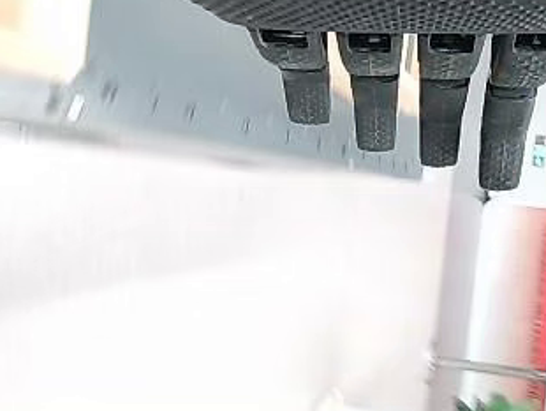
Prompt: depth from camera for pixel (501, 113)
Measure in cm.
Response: The depth is 14.4 cm.

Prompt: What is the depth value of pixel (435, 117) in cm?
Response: The camera is 16.4 cm from pixel (435, 117).

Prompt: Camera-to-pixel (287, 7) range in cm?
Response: About 8.9 cm from the camera.

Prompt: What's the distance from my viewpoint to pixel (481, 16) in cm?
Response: That's 8.3 cm.

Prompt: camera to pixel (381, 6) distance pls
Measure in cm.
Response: 8.4 cm from the camera.

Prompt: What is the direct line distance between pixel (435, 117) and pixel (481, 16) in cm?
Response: ~8.3 cm

